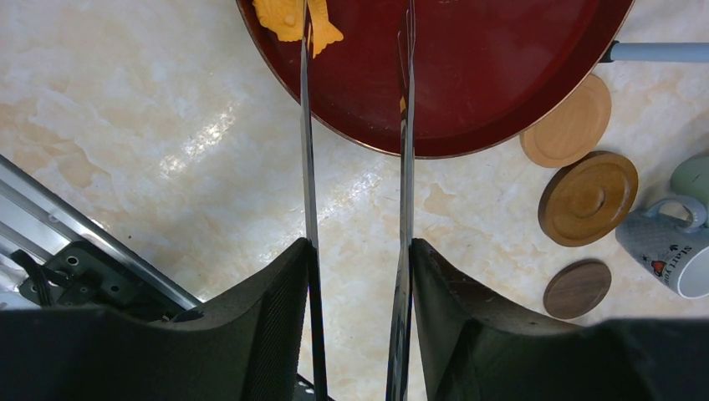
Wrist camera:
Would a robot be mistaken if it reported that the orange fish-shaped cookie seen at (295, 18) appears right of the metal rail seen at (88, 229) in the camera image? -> No
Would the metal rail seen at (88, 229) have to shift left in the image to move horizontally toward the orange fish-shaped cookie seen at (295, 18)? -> No
